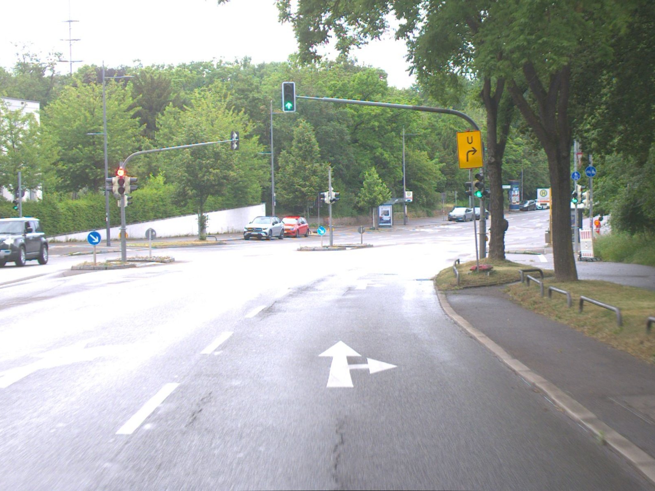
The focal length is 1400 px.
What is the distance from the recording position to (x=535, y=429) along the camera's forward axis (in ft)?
34.6

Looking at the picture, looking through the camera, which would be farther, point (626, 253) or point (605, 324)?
point (626, 253)

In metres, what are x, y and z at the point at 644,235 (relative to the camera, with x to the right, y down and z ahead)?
(10.09, -0.32, 44.47)

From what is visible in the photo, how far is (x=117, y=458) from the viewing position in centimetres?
930

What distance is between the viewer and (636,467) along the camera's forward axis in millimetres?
8596

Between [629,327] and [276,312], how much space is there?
8424 mm

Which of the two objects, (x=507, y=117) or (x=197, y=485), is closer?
(x=197, y=485)

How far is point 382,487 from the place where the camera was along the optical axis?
817cm

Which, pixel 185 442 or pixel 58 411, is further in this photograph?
pixel 58 411

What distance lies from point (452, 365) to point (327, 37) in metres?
16.7

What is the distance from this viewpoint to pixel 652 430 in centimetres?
1008

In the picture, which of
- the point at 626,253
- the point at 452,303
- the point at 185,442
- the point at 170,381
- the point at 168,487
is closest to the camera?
the point at 168,487

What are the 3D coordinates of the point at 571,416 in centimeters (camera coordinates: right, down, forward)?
(192, 133, 1099)

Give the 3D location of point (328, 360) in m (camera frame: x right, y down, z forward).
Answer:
(0.02, 1.29, 15.77)

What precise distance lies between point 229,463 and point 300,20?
23418 mm

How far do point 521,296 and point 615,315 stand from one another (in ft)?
27.5

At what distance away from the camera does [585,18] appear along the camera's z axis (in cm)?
2541

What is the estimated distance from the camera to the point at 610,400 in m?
11.7

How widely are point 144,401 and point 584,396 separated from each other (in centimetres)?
382

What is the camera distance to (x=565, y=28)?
25.5 meters

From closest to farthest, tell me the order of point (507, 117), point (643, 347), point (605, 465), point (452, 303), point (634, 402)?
point (605, 465) < point (634, 402) < point (643, 347) < point (452, 303) < point (507, 117)

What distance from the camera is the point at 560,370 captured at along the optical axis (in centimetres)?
1435

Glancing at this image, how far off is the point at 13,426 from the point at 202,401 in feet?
6.21
